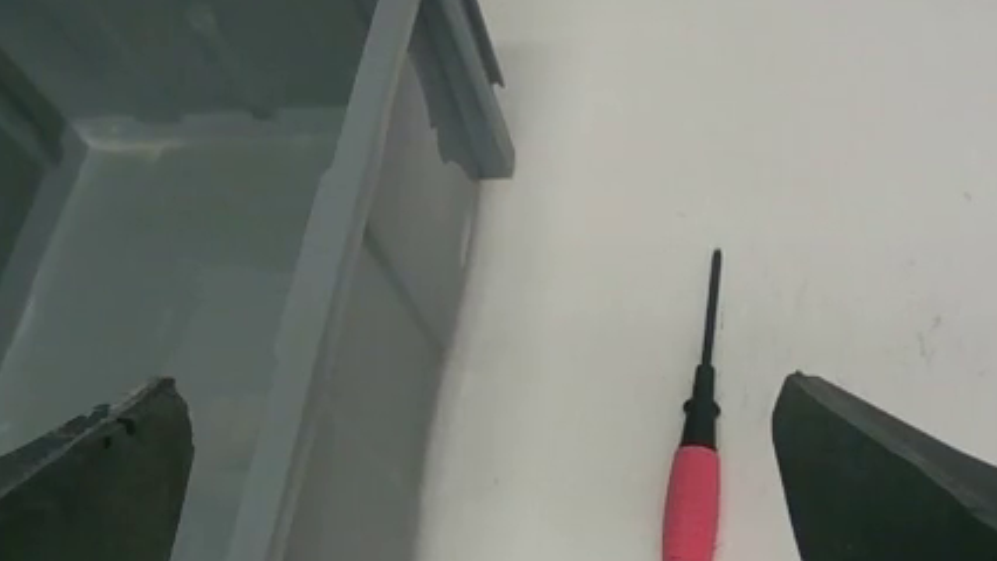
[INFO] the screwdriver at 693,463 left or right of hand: Right
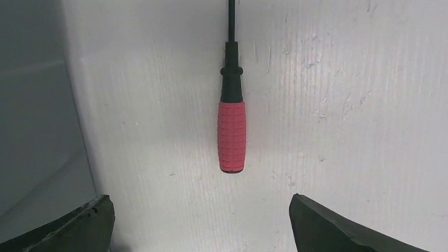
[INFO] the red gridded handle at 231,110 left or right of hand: Right
